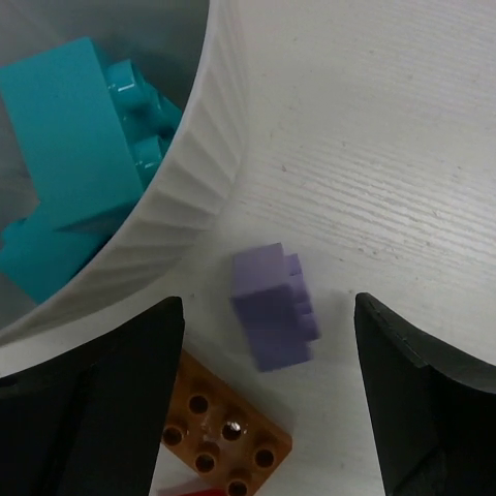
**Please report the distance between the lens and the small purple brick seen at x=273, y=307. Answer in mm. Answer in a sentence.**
The small purple brick seen at x=273, y=307 is at a depth of 144 millimetres.

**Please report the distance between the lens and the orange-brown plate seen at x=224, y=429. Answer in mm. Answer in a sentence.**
The orange-brown plate seen at x=224, y=429 is at a depth of 157 millimetres.

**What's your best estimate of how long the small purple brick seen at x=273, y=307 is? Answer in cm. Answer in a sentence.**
The length of the small purple brick seen at x=273, y=307 is about 4.8 centimetres.

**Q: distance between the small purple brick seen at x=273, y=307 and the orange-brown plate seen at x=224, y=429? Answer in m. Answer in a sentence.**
The small purple brick seen at x=273, y=307 and the orange-brown plate seen at x=224, y=429 sit about 0.055 metres from each other.

